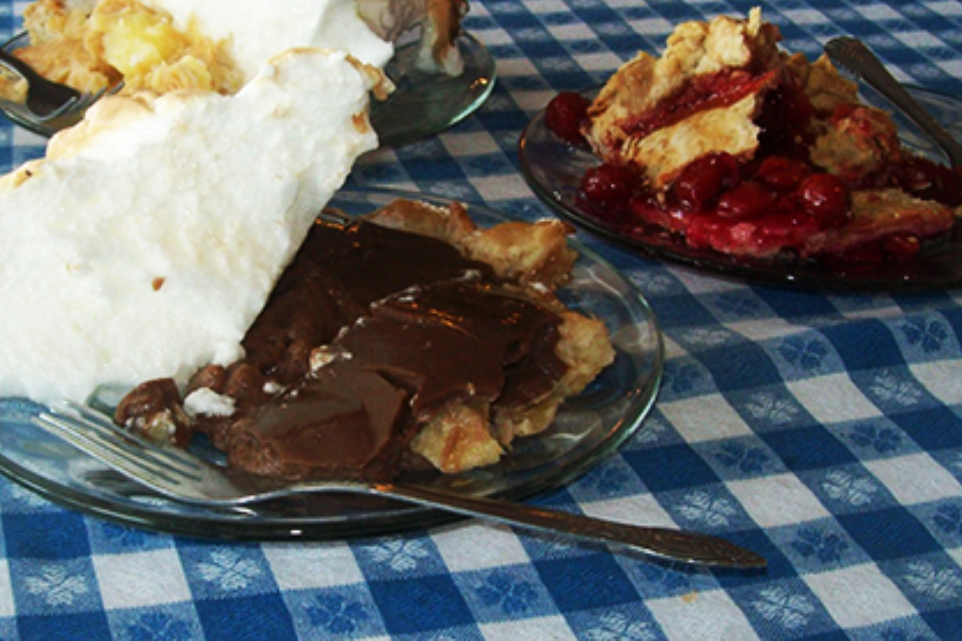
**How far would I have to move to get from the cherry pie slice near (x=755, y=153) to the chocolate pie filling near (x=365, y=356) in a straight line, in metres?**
Just about 0.197 metres.

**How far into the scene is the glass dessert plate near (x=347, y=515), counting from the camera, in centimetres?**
It's roughly 51.5 centimetres from the lens.

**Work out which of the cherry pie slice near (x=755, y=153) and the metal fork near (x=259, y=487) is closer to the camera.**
The metal fork is closest.

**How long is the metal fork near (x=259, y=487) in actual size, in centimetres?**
I'd put the metal fork near (x=259, y=487) at 17.5 centimetres.

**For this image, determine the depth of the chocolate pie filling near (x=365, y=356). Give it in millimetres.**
Roughly 549 millimetres.

